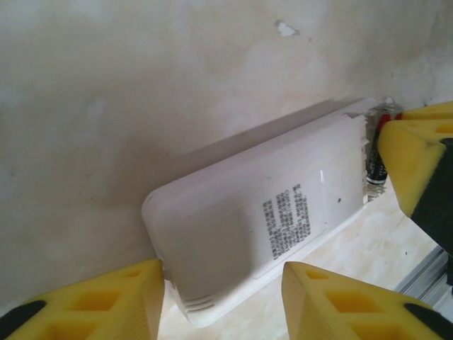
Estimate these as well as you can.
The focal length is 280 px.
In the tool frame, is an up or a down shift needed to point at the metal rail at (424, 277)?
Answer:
down
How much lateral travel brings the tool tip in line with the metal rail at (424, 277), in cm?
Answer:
right 17 centimeters
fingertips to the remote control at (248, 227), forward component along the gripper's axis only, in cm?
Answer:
1 centimeter
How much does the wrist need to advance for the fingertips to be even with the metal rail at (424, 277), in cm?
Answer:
10 centimeters
